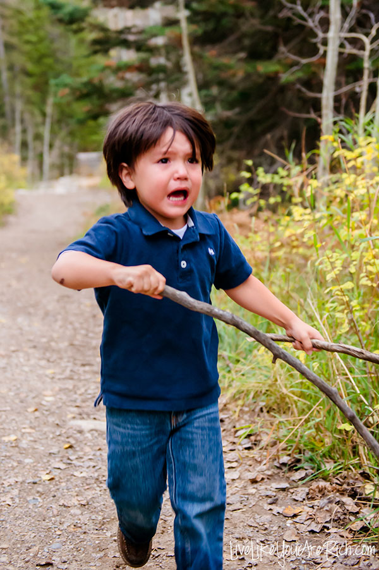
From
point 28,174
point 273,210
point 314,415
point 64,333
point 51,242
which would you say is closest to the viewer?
point 314,415

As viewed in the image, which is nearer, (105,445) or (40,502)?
(40,502)

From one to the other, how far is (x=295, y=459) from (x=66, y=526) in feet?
4.24

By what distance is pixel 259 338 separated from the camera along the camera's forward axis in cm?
158

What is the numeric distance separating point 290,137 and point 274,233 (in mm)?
4502

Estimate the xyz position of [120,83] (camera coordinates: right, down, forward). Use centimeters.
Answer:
(-124, -365, 1028)

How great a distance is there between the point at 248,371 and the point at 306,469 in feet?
3.20

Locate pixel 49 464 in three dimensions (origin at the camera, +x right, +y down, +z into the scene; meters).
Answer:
(-0.85, 1.09, 3.44)

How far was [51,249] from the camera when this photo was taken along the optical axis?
39.5ft

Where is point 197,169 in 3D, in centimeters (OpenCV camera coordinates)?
(3, -40, 194)

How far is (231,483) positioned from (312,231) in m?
1.54

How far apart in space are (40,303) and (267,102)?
4839 millimetres

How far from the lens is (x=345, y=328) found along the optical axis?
306 centimetres

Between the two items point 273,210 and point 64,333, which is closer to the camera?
point 64,333

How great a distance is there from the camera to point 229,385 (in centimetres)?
411

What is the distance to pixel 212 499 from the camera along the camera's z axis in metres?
1.92

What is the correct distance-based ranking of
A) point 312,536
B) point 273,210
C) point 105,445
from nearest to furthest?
point 312,536 → point 105,445 → point 273,210

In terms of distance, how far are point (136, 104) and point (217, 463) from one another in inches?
51.2

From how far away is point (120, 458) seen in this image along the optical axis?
2.00 meters

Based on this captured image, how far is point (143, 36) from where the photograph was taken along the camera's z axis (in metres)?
9.35

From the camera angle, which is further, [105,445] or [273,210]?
[273,210]

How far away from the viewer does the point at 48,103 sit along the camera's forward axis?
4188cm

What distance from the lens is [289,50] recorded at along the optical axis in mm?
8555
